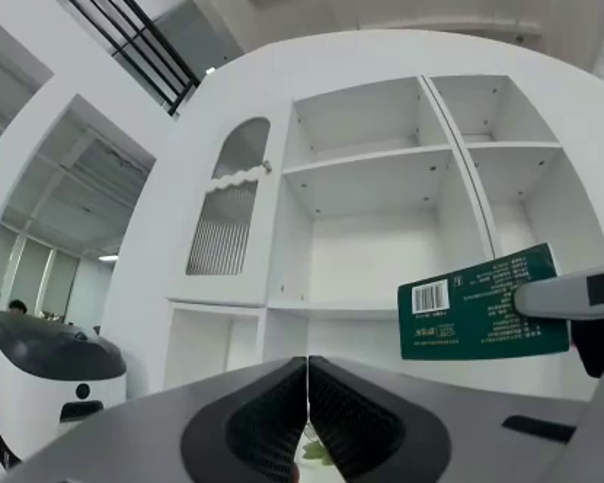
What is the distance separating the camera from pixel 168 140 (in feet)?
5.12

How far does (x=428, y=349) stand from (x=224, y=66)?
2.87 m

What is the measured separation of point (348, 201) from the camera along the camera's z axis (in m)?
0.61

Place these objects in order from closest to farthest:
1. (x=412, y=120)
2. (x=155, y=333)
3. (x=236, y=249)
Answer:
(x=236, y=249), (x=412, y=120), (x=155, y=333)

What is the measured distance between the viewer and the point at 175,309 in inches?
19.16

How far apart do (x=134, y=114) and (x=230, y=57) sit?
2.50m

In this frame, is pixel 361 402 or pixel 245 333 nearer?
pixel 361 402

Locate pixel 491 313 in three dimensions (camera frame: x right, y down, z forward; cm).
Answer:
(15.5, 5.7, 14.1)

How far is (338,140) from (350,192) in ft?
1.02

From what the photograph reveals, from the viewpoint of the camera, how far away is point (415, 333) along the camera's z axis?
19.6cm

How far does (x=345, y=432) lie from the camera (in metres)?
0.07

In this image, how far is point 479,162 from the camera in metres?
0.40

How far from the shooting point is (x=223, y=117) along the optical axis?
1.31 m

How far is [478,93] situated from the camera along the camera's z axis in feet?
1.62

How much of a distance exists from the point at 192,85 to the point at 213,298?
8.795 feet

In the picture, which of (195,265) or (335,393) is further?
(195,265)

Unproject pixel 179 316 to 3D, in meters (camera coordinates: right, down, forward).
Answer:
(-0.310, 0.187, 0.497)

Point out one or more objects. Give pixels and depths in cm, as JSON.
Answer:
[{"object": "green pack", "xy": [482, 304], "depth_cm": 14.9}]
